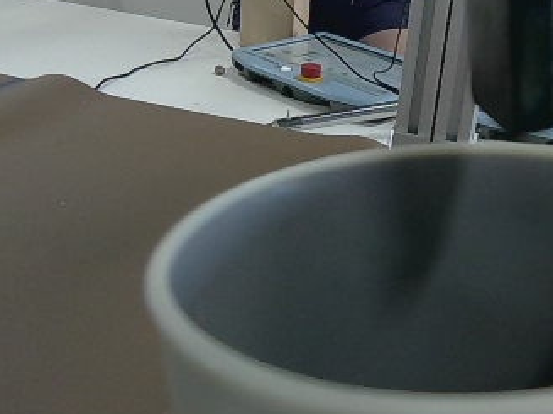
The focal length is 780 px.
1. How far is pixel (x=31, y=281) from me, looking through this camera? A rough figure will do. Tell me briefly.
I'd say 45 centimeters.
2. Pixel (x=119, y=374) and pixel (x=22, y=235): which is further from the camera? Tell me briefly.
pixel (x=22, y=235)
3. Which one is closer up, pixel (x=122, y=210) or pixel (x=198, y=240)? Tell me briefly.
Looks like pixel (x=198, y=240).
